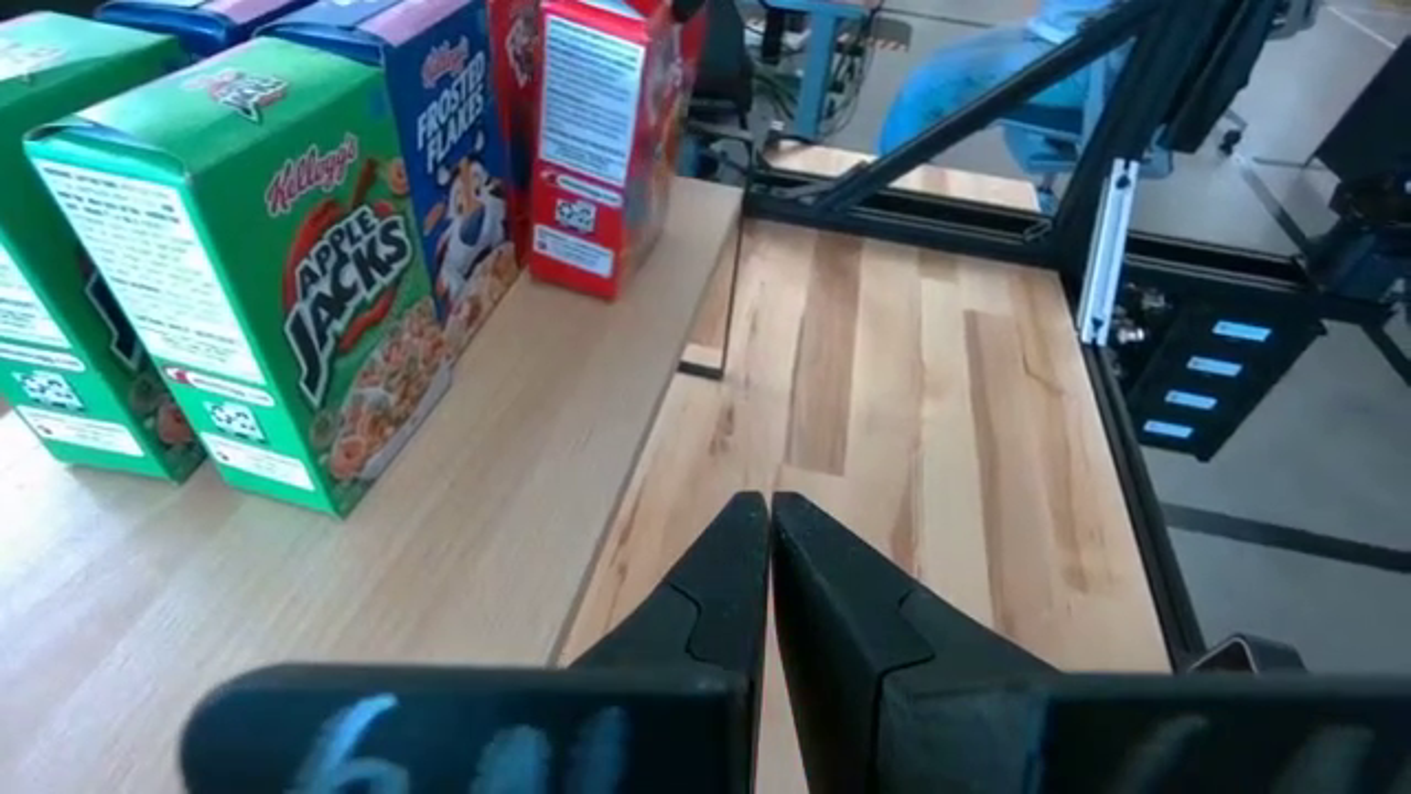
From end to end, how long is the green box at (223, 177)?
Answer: Taking its longest dimension, the green box at (223, 177) measures about 124 mm.
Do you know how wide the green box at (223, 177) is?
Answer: The estimated width of the green box at (223, 177) is 81 mm.
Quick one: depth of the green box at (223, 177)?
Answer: Measured from the camera, the green box at (223, 177) is 158 mm away.
